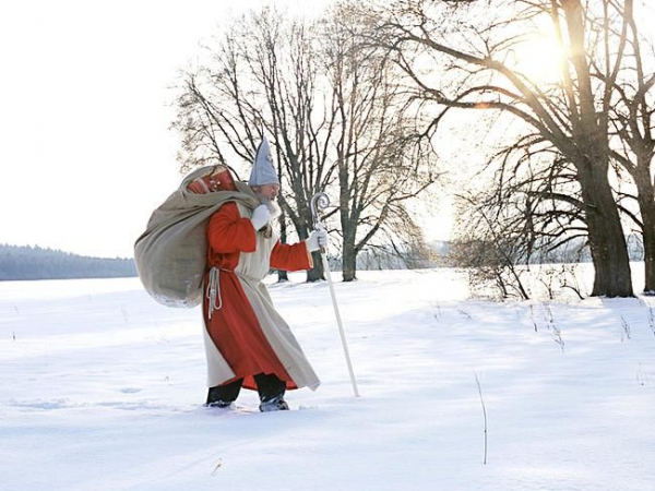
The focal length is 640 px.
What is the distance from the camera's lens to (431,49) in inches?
504

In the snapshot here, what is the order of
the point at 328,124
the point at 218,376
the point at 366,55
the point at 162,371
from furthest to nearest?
the point at 328,124
the point at 366,55
the point at 162,371
the point at 218,376

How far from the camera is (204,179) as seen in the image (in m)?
4.21

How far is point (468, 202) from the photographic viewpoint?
1339 centimetres

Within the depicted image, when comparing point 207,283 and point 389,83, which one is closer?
point 207,283

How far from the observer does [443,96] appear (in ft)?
42.9

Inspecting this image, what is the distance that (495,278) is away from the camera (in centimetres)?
1321

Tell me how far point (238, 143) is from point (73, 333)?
1893 cm

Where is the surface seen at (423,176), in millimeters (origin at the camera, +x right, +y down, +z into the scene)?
(2100, -1524, 14070)

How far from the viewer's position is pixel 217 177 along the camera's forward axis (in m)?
4.26

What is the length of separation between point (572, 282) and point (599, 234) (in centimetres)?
270

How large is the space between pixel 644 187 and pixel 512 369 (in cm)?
997

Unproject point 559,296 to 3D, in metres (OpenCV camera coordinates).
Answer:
(5.02, 1.10, 13.85)

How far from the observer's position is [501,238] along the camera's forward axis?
13.0 metres

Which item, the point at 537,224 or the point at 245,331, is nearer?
the point at 245,331

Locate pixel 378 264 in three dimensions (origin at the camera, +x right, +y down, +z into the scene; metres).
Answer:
(2.21, 0.83, 27.88)

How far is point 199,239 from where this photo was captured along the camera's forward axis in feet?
13.5

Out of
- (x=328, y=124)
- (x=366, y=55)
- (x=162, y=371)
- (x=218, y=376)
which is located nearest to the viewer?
(x=218, y=376)

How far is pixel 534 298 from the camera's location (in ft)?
45.4

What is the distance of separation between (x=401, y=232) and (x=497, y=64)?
553 inches

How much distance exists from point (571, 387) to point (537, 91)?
9708 millimetres

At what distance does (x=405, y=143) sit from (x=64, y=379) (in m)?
8.96

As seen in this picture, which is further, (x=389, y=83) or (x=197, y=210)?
(x=389, y=83)
